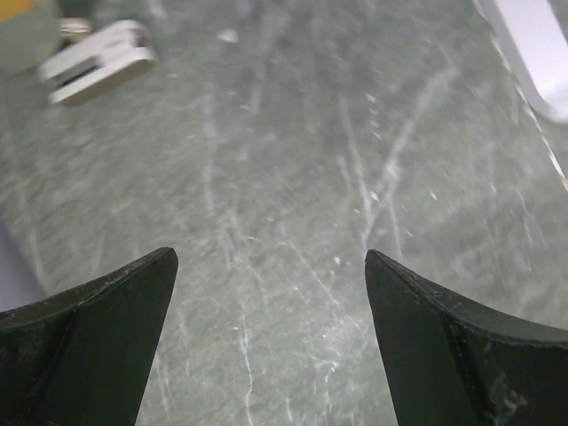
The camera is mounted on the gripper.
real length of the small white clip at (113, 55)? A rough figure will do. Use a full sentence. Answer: The actual length of the small white clip at (113, 55) is close to 99 millimeters.
